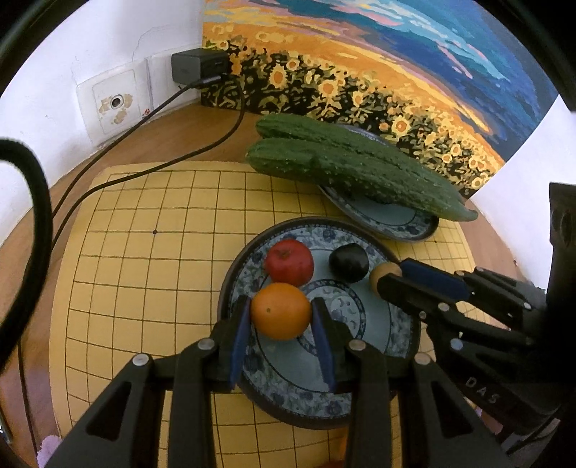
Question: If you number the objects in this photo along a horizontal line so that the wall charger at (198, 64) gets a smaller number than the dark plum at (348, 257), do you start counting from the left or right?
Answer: left

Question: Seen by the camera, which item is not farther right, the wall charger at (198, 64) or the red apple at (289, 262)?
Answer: the wall charger

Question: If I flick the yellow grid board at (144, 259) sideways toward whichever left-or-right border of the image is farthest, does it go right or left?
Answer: right

